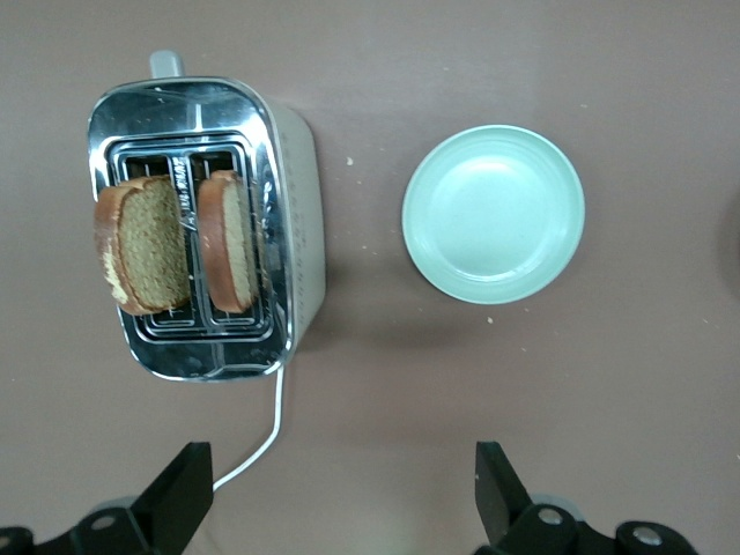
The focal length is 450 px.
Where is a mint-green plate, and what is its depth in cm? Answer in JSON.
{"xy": [494, 208], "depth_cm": 51.0}
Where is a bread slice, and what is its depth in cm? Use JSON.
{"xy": [140, 242], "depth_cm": 33.4}
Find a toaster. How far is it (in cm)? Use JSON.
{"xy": [186, 127], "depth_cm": 33.4}
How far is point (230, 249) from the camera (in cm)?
31.8
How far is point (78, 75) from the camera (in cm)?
50.3
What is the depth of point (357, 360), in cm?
57.0
